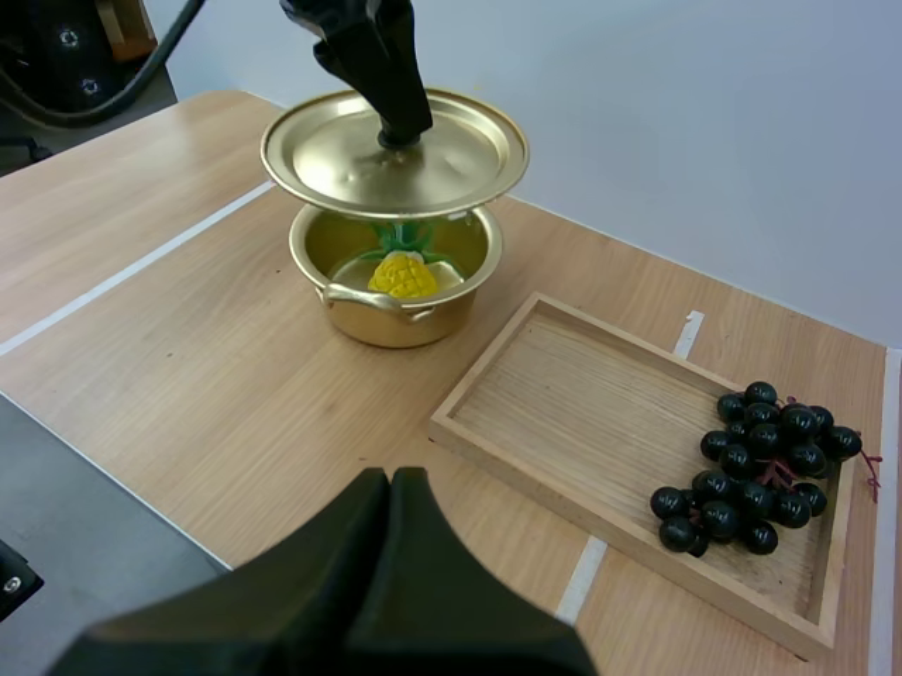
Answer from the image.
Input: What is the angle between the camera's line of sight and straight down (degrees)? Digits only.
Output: 42
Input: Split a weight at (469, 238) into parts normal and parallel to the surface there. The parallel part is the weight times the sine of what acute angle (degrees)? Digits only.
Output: 76
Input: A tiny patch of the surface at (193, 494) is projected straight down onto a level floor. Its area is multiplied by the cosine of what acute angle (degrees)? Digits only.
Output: 0
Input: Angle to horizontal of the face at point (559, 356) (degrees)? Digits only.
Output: 0
